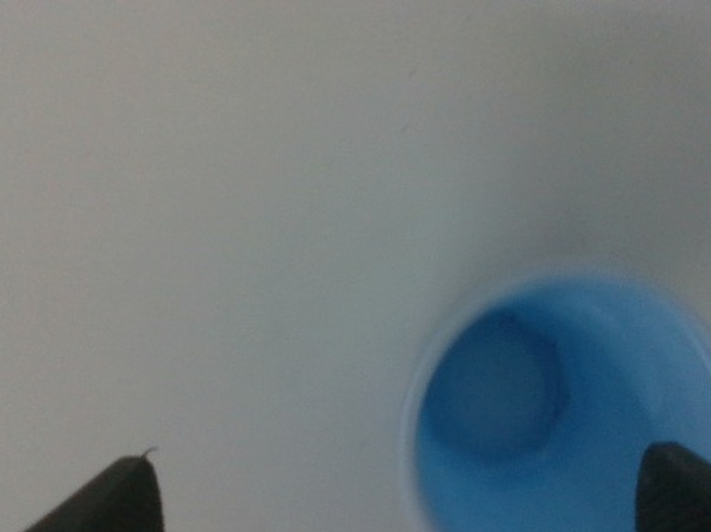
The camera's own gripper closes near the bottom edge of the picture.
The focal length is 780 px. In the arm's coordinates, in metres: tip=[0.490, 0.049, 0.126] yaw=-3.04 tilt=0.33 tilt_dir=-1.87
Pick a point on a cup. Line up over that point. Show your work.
Cup: pixel (576, 436)
Going straight down, the gripper lands at: (337, 389)
Offset right in the image ≈ 0.074 m
Offset up in the image ≈ -0.018 m
Image right, in the arm's axes = (cos(yaw), sin(yaw)) = (cos(-3.04), sin(-3.04)) = (-0.995, -0.101)
Image up, in the arm's axes = (-sin(yaw), cos(yaw)) = (0.101, -0.995)
Move = offset right * image right + offset up * image up = 0.074 * (-0.995, -0.101) + (-0.018) * (0.101, -0.995) = (-0.075, 0.010) m
New position = tip + move = (0.490, 0.049) + (-0.075, 0.010) = (0.415, 0.059) m
Length of the move = sqrt((-0.075)^2 + 0.010^2) = 0.076 m
Lined up to begin with (within 0.02 m)? 0.076 >= 0.02, so no
